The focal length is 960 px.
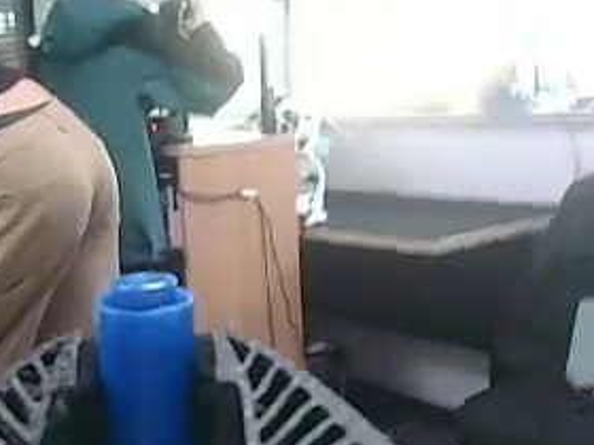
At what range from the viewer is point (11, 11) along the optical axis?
2.69 meters

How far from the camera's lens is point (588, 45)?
91.79 inches

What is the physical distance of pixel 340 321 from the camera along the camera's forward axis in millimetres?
2457

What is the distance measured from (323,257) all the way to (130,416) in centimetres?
228.5

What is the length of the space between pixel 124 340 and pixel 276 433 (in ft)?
0.10

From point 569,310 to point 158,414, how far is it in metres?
1.74

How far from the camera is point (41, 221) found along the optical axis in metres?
1.26

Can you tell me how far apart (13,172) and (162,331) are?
1.17m

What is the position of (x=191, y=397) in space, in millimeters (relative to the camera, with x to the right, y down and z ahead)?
(-15, 25, 135)

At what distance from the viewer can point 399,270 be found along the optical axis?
2237mm

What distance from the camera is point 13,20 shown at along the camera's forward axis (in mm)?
2699

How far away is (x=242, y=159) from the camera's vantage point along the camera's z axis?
73.35 inches

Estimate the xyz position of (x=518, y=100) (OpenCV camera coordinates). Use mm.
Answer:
(551, -305, 2470)

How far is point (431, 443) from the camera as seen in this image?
2269mm

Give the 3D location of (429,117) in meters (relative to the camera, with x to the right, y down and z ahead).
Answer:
(0.344, -0.274, 2.554)

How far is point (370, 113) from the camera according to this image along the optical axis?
280.0cm
